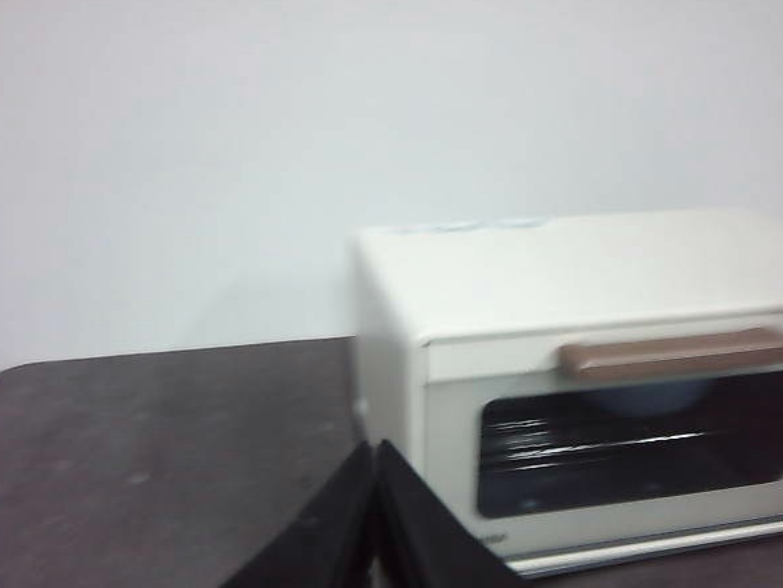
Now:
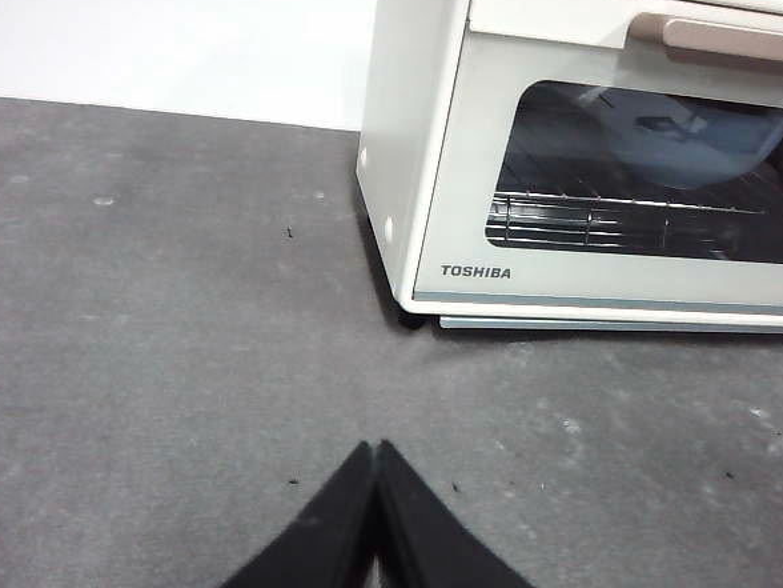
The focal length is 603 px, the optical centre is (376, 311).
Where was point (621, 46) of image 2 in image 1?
[552, 367]
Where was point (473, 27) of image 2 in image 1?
[430, 379]
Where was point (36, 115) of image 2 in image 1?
[70, 380]
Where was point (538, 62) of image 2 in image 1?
[488, 388]
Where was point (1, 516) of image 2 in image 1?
out of view
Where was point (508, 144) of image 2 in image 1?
[477, 445]
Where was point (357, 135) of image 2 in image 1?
[353, 342]
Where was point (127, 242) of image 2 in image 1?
[163, 525]
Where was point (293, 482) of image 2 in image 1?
out of view
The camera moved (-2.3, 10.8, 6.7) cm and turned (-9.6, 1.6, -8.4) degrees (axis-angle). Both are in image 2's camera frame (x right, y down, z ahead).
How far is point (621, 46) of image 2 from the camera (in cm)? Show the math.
Match in image 1: (552, 367)
Lens distortion: small
With the camera's turn undone = (552, 367) rotated by (9.6, -1.6, 8.4) degrees = (531, 290)
Disparity in y = 290 − 46 = 244 px
Pixels from centre = 290 − 311 = -21 px
Depth = (focal length × move down − pixels from centre × move ahead) / disparity = (603 × 10.8 − (-21) × 6.7) / 244 = (6512.4 − (-140.7)) / 244 = 6653.1 / 244 = 27.3 cm
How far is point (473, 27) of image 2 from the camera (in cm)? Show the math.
Match in image 1: (430, 379)
Lens distortion: small
With the camera's turn undone = (430, 379) rotated by (9.6, -1.6, 8.4) degrees = (410, 284)
Disparity in y = 284 − 27 = 257 px
Pixels from centre = 284 − 311 = -27 px
Depth = (focal length × move down − pixels from centre × move ahead) / disparity = (603 × 10.8 − (-27) × 6.7) / 257 = (6512.4 − (-180.9)) / 257 = 6693.3 / 257 = 26.0 cm
